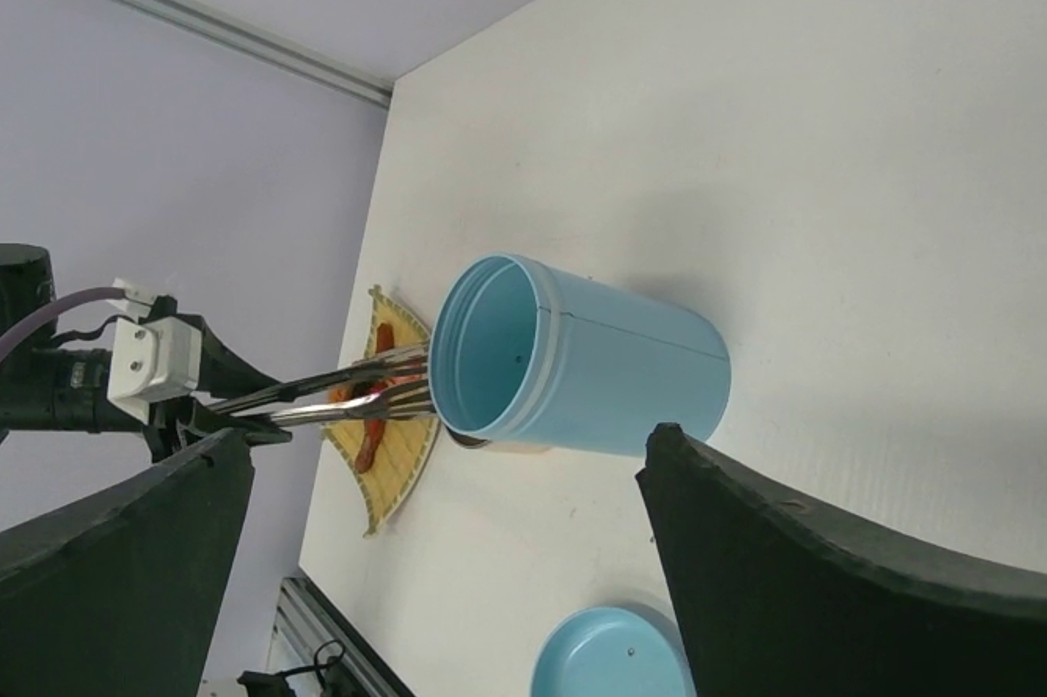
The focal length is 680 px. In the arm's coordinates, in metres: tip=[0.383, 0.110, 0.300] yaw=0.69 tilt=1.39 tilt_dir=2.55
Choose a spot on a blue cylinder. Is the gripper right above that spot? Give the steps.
Blue cylinder: at (573, 363)
Where the gripper would land: (991, 522)
Gap right in the image ~ -0.118 m
Gap up in the image ~ 0.086 m
Image right, in the arm's axes = (cos(yaw), sin(yaw)) = (cos(0.69), sin(0.69)) = (0.771, 0.637)
Image up, in the arm's axes = (-sin(yaw), cos(yaw)) = (-0.637, 0.771)
Move = gap right * image right + gap up * image up = -0.118 * (0.771, 0.637) + 0.086 * (-0.637, 0.771) = (-0.146, -0.009) m
Goal = tip + move = (0.383, 0.110) + (-0.146, -0.009) = (0.237, 0.101) m
Length of the move = sqrt((-0.146)**2 + (-0.009)**2) = 0.146 m
Lined up (within 0.02 m)? 0.146 >= 0.02, so no
